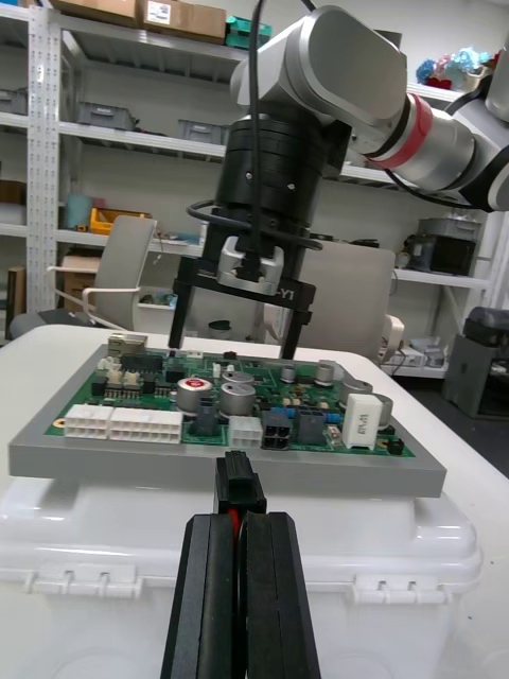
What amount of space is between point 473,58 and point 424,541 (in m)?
3.075

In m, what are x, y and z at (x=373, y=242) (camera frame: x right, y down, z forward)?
(0.862, -0.671, 2.916)

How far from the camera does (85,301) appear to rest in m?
1.574

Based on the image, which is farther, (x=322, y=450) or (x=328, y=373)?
(x=328, y=373)

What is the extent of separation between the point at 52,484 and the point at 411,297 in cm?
318.8

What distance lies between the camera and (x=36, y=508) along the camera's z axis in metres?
0.195

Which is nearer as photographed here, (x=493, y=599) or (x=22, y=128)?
(x=493, y=599)

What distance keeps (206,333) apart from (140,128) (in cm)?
136.3

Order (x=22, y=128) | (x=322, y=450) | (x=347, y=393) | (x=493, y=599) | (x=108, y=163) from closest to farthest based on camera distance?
(x=322, y=450) → (x=347, y=393) → (x=493, y=599) → (x=22, y=128) → (x=108, y=163)

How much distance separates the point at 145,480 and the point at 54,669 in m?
0.134

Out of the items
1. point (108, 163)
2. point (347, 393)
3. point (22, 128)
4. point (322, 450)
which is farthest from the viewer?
point (108, 163)

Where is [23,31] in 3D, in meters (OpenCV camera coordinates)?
(-1.186, -1.605, 2.152)

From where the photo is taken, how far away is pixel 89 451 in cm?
17.8

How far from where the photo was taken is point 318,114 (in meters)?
0.323

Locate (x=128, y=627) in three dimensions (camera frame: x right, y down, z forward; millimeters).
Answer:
(-64, 151, 215)

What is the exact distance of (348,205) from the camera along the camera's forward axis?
2.884m

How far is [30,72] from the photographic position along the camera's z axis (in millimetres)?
2114

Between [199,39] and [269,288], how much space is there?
2.393 metres

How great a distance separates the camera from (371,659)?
0.236 m

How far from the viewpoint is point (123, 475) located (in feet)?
0.595

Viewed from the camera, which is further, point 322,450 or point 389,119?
point 389,119

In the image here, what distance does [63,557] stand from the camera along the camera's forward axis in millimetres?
192

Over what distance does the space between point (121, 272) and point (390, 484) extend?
1.761 metres
